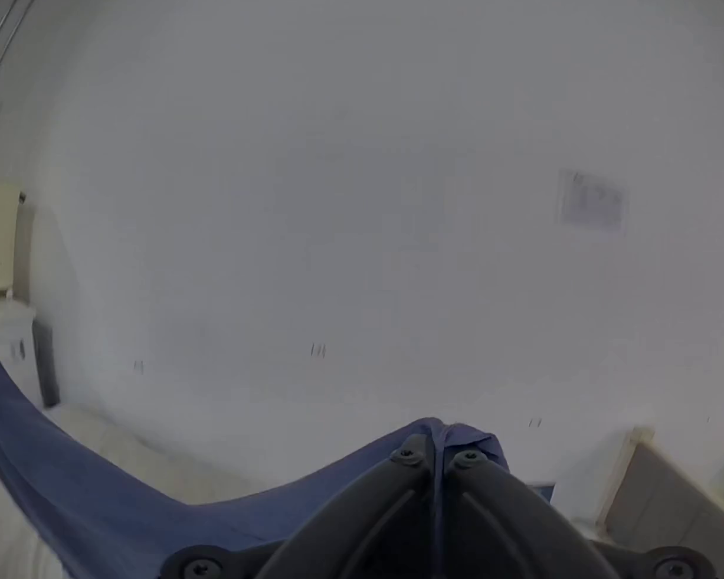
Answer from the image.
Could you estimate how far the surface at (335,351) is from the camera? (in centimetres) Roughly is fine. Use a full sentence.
The surface at (335,351) lies at roughly 85 cm from the camera.
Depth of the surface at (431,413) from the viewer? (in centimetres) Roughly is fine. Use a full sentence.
The distance from the camera to the surface at (431,413) is 82 cm.
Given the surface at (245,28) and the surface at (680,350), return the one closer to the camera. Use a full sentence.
Between the surface at (245,28) and the surface at (680,350), the one that comes first in depth is the surface at (680,350).
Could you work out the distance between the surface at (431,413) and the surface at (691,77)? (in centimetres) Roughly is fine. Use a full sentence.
The distance from the surface at (431,413) to the surface at (691,77) is 145 cm.
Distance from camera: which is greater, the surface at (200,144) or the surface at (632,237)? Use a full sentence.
Of the surface at (200,144) and the surface at (632,237), the camera is farther from the surface at (200,144).
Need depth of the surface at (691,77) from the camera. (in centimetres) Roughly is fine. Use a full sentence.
The surface at (691,77) appears at a camera distance of 60 cm.
